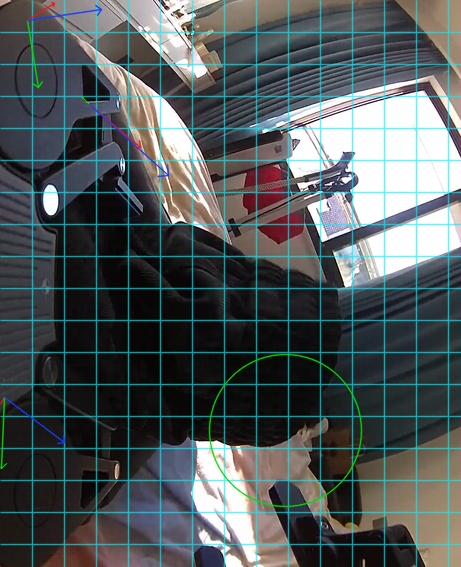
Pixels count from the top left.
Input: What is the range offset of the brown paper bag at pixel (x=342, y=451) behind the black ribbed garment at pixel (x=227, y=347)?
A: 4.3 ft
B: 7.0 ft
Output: A
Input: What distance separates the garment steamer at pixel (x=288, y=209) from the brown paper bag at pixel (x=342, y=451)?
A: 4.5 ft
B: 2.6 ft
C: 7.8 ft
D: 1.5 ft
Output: A
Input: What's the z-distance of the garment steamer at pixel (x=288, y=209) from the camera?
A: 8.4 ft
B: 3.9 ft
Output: B
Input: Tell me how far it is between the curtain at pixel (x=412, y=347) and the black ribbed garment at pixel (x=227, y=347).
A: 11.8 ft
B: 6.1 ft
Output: B
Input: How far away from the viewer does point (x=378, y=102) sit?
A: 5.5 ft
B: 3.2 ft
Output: A
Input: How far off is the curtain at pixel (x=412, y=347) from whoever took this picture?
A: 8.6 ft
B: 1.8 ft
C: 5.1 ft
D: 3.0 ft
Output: C
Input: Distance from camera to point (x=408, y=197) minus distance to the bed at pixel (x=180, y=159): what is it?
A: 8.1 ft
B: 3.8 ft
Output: B
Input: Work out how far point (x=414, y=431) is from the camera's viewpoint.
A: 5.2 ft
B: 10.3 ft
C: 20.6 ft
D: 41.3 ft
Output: A
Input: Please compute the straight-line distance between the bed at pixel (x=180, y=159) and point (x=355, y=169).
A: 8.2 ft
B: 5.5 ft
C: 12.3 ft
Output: B
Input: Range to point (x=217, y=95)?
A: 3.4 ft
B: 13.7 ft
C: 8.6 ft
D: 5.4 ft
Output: D
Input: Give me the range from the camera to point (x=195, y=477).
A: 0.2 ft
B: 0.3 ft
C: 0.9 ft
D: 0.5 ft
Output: C
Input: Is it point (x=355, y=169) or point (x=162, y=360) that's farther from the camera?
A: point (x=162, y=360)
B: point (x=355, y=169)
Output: B
